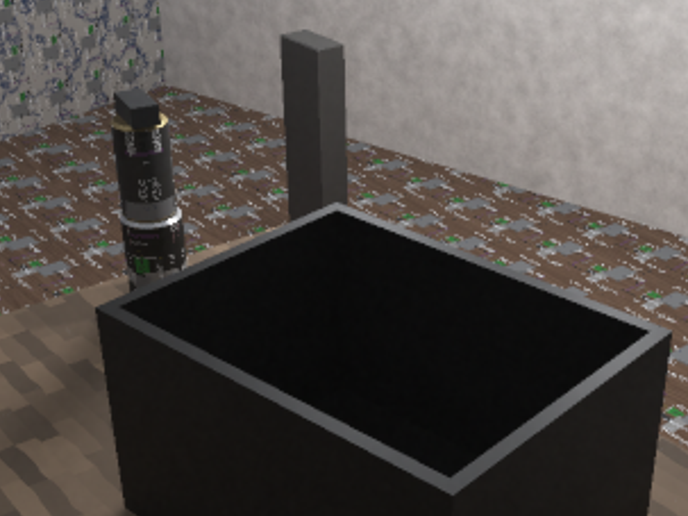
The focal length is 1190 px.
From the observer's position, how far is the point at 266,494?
96.8cm

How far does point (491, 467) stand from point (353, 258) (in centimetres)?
44.1

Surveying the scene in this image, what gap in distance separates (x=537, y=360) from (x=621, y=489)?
149mm

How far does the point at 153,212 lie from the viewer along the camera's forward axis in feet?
4.782

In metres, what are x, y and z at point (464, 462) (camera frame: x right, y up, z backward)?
(0.122, -0.208, -1.194)

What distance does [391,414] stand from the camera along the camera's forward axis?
4.183ft

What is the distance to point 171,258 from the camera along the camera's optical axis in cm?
149.0

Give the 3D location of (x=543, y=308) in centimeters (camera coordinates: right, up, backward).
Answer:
(18.2, -4.6, -107.3)

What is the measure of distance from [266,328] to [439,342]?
174mm

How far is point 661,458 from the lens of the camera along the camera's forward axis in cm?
119.5

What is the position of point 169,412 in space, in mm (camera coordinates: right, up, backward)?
(-149, -133, -1030)

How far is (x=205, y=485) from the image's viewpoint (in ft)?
3.384

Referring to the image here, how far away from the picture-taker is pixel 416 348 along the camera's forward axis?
1215 millimetres

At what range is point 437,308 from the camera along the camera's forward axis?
3.848 ft

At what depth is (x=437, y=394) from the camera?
1217mm
